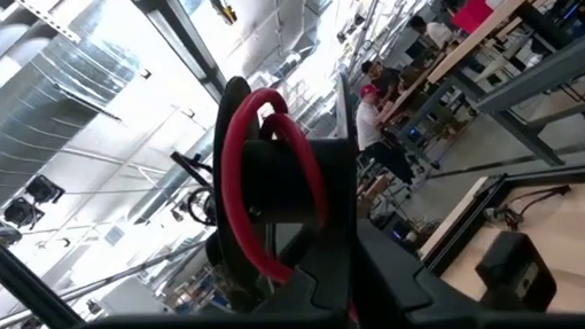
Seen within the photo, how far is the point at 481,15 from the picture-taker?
56.08 inches

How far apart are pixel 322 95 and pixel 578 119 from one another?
3.388 meters

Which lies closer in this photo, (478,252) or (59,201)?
(478,252)

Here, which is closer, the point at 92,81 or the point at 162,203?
the point at 92,81

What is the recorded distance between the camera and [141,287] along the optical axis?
4.991 m

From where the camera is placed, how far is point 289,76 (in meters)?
5.341

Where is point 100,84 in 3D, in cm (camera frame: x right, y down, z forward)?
(-131.4, -55.1, 263.0)

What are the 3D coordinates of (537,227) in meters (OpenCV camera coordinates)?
(0.354, 0.091, 0.510)

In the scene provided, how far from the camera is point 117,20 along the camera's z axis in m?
2.442

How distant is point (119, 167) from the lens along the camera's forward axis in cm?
420.8

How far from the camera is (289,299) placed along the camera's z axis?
6.1cm

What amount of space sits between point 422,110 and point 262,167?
4.556 metres

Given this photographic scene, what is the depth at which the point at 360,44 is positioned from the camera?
531.2 centimetres

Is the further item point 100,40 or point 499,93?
point 100,40

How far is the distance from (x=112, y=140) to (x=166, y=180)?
4.702 feet

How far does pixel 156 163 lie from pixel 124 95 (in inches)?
58.77

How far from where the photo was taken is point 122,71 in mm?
2735

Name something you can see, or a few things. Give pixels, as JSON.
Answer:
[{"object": "red wire", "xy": [314, 180]}]
